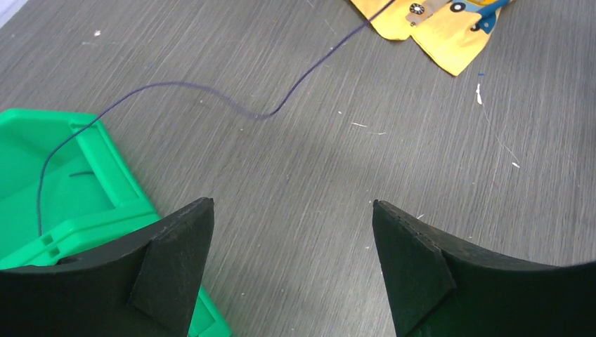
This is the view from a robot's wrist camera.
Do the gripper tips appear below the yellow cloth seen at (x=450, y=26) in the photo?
Yes.

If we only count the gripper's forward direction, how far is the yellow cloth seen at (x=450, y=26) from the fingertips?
About 0.290 metres.

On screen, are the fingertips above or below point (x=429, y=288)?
Above.

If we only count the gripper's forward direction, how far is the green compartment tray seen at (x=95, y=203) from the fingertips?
About 0.080 metres.

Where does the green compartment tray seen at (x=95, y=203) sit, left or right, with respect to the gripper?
Left.

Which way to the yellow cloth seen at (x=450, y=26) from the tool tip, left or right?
Right.

